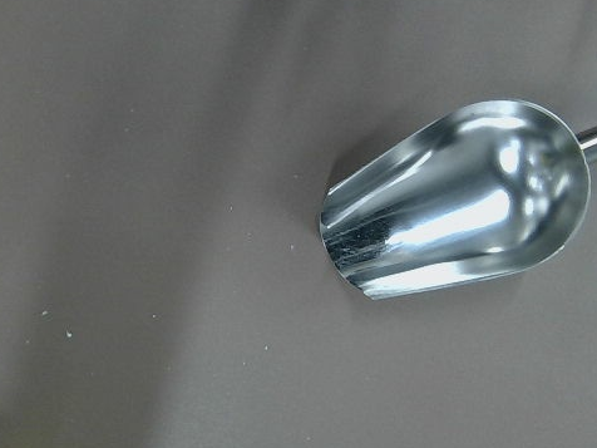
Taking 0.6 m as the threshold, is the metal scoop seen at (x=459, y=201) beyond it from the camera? no
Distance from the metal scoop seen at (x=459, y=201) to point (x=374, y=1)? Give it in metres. 0.130 m
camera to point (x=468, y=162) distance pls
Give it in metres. 0.329 m
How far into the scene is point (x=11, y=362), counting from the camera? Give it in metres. 0.341 m
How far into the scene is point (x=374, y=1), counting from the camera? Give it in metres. 0.346 m
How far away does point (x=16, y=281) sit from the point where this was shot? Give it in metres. 0.339 m
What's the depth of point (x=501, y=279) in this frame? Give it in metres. 0.359 m
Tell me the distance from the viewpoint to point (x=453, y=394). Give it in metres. 0.359 m
